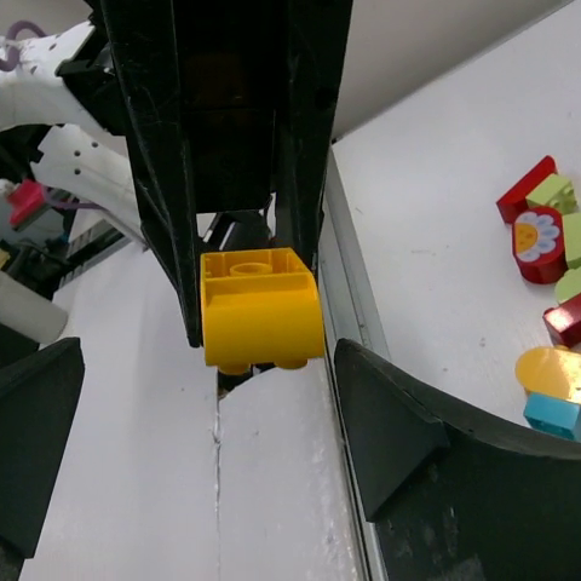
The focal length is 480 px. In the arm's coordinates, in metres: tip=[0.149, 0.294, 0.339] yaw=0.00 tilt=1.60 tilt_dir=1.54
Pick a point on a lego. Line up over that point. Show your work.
Lego: pixel (260, 317)
Where the gripper would land: (481, 556)
Offset right in the image ≈ 0.028 m (measured in the arm's xy plane; from this camera angle, the point appears left of the landing spot)
Offset up in the image ≈ -0.009 m (measured in the arm's xy plane; from this camera angle, the point appears above the landing spot)
Image right, in the arm's axes = (cos(yaw), sin(yaw)) = (cos(0.00), sin(0.00)) = (1.000, 0.000)
Image up, in the arm's axes = (-sin(yaw), cos(yaw)) = (0.000, 1.000)
Move = offset right × image right + offset up × image up = 0.028 × (1.000, 0.000) + (-0.009) × (0.000, 1.000) = (0.028, -0.009) m
New position = tip + move = (0.149, 0.294) + (0.028, -0.009) = (0.177, 0.285) m
Distance to move = √(0.028² + (-0.009)²) = 0.029 m
Already lined up (within 0.02 m)? 0.029 ≥ 0.02, so no
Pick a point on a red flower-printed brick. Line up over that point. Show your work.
Red flower-printed brick: pixel (536, 236)
Where the gripper would land: (481, 556)
Offset right in the image ≈ 0.133 m
Offset up in the image ≈ 0.221 m
Image right, in the arm's axes = (cos(yaw), sin(yaw)) = (cos(0.00), sin(0.00)) = (1.000, 0.000)
Image up, in the arm's axes = (-sin(yaw), cos(yaw)) = (0.000, 1.000)
Move = offset right × image right + offset up × image up = 0.133 × (1.000, 0.000) + 0.221 × (0.000, 1.000) = (0.133, 0.221) m
New position = tip + move = (0.149, 0.294) + (0.133, 0.221) = (0.282, 0.515) m
Distance to move = √(0.133² + 0.221²) = 0.258 m
Already lined up (within 0.02 m)? 0.258 ≥ 0.02, so no
